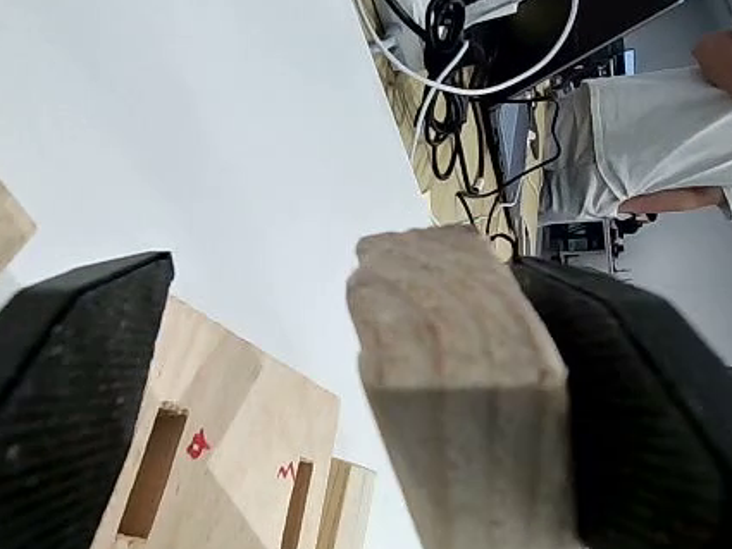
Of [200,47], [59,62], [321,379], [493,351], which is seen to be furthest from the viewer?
[321,379]

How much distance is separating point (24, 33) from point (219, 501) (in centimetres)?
17.1

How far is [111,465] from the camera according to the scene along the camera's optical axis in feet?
0.250

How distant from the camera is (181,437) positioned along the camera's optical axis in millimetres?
176

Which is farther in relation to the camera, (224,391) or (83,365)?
(224,391)

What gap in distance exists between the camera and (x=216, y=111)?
0.775ft

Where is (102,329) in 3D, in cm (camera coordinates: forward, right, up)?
(7.2, -3.7, -0.8)

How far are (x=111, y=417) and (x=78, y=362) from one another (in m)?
0.014

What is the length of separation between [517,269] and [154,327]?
6.5 centimetres

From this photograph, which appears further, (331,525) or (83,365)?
(331,525)

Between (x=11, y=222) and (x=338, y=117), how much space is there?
238 mm

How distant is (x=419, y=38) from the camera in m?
0.425

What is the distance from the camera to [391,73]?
44.3cm

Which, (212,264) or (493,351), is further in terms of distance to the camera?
(212,264)

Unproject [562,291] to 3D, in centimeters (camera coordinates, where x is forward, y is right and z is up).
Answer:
(7.4, 2.7, -0.2)

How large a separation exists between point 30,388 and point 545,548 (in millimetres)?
70

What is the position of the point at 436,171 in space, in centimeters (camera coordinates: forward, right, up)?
(53.8, 7.3, 10.7)

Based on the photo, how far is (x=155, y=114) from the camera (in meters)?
0.204

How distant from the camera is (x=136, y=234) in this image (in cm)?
19.4

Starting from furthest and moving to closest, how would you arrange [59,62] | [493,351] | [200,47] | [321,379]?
[321,379]
[200,47]
[59,62]
[493,351]

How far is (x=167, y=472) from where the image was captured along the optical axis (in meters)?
0.170

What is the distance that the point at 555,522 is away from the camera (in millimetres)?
74

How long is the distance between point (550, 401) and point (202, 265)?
0.612ft
